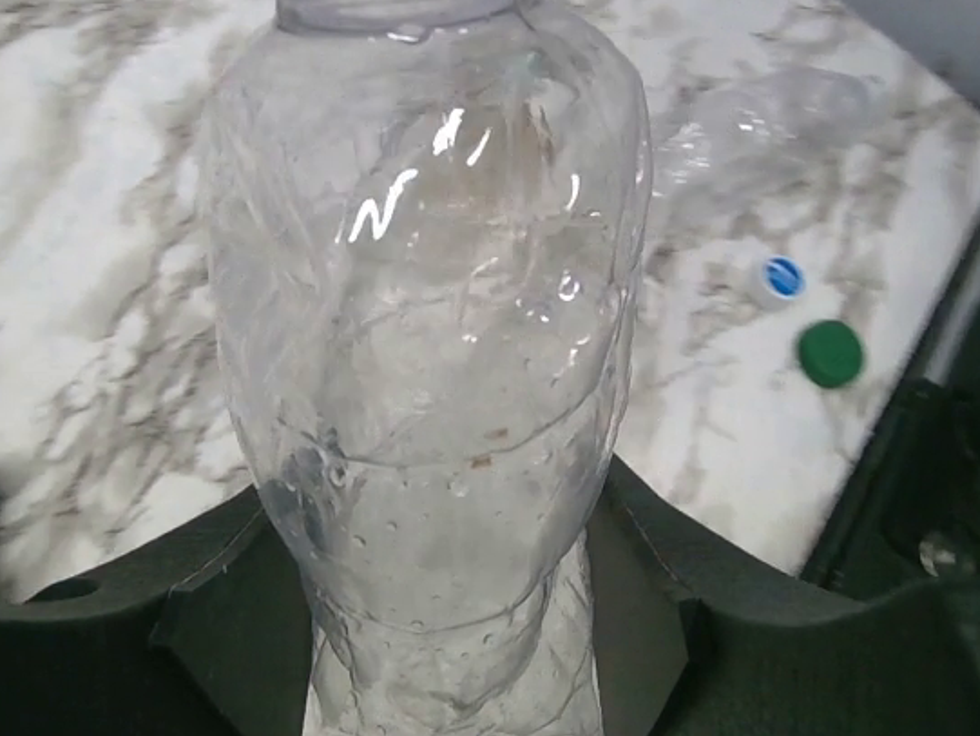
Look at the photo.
Measured from the camera's view, what's the offset of the white-and-blue cap @ x=779, y=276 from the green cap @ x=830, y=352 in left/right, up/down and forward/back?
(A) left: 0.029 meters, then up: 0.045 meters, then forward: 0.002 meters
(B) right: 0.029 meters, then down: 0.045 meters, then forward: 0.002 meters
(C) left: 0.029 meters, then down: 0.045 meters, then forward: 0.002 meters
(D) right: 0.029 meters, then up: 0.045 meters, then forward: 0.002 meters
(A) left: 0.029 meters, then up: 0.045 meters, then forward: 0.002 meters
Is the green cap @ x=830, y=352 less than 0.03 meters wide from edge to edge?
(A) Yes
(B) No
(B) No
